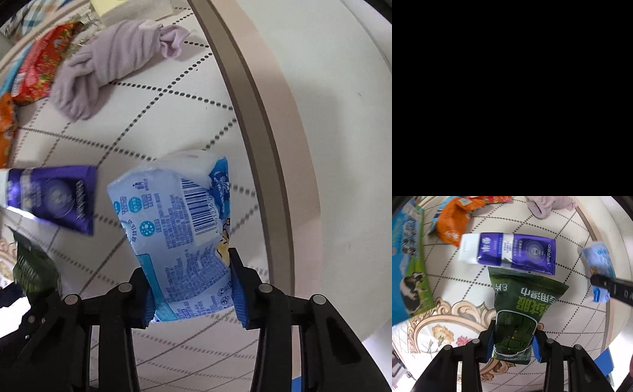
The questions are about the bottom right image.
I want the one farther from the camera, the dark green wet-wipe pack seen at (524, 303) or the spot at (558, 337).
spot at (558, 337)
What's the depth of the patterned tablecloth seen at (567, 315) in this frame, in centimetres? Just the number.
19.4
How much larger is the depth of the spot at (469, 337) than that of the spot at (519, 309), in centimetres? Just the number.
9.7
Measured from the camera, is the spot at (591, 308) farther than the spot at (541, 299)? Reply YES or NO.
YES.
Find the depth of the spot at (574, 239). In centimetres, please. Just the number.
17.6
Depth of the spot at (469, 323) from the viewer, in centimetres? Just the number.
18.2
